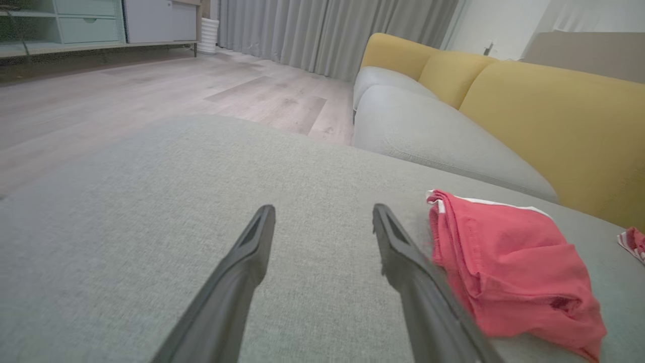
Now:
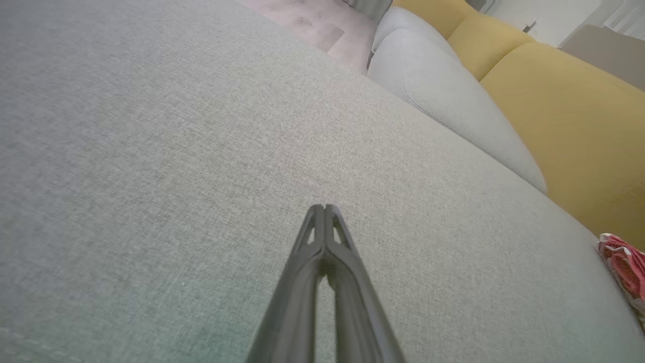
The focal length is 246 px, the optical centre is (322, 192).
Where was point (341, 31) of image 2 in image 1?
[324, 99]
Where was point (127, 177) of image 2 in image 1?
[164, 299]
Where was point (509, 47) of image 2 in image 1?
[475, 73]
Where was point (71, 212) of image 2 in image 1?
[127, 339]
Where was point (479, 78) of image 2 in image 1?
[457, 107]
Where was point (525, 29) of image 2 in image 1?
[485, 52]
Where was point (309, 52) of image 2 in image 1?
[292, 143]
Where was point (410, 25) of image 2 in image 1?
[381, 79]
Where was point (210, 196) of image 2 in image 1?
hidden
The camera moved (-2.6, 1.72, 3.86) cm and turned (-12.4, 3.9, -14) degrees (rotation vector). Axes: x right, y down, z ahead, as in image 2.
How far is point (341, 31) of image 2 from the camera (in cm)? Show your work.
In image 1: (324, 99)
Lens distortion: small
Without the rotation = (324, 99) rotated by (12.4, -3.9, 14) degrees = (339, 34)
Parallax in y = 34 - 31 = 3 px, too small to triangulate
Depth: about 202.5 cm
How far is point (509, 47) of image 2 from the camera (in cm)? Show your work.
In image 1: (475, 73)
Lens distortion: too large to triangulate
Depth: about 135.7 cm
